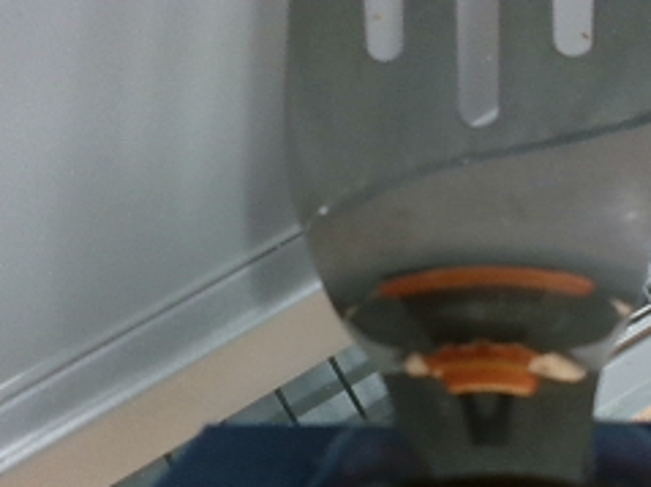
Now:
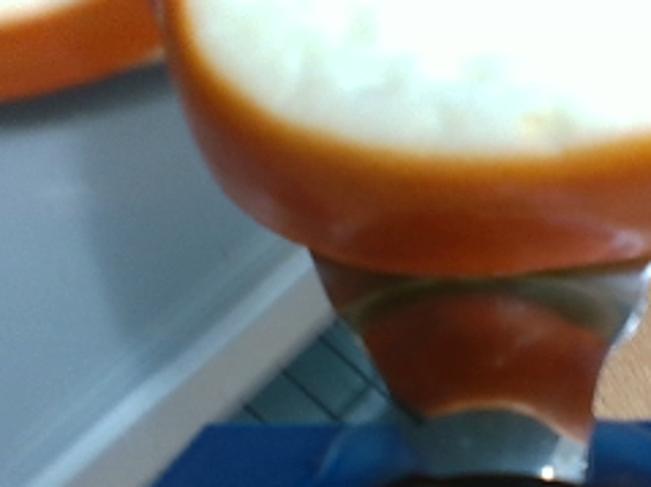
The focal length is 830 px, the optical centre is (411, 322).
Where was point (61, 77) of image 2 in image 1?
out of view
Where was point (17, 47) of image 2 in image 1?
out of view
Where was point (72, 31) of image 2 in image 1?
out of view
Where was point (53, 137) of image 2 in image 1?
out of view
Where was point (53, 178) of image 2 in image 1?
out of view
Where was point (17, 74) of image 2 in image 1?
out of view
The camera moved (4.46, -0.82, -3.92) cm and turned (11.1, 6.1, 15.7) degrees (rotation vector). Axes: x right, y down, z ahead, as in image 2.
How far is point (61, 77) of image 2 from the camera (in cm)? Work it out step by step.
Same point in image 1: out of view, so can't triangulate
Depth by eye ≈ 17.4 cm
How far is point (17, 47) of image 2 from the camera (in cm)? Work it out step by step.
Same point in image 1: out of view, so can't triangulate
Depth by eye ≈ 16.1 cm
